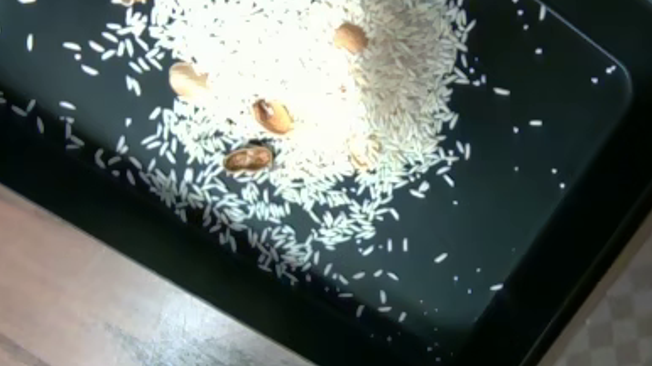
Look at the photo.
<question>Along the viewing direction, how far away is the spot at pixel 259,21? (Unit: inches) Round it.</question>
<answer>9 inches.</answer>
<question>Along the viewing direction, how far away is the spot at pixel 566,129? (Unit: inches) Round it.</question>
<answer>9 inches.</answer>
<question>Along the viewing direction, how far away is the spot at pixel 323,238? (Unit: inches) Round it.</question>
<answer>10 inches.</answer>
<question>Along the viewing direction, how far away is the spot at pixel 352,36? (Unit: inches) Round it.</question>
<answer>9 inches.</answer>
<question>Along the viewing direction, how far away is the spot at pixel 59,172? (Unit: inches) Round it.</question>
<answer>10 inches.</answer>
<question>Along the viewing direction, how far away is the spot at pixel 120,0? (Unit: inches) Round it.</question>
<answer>10 inches.</answer>
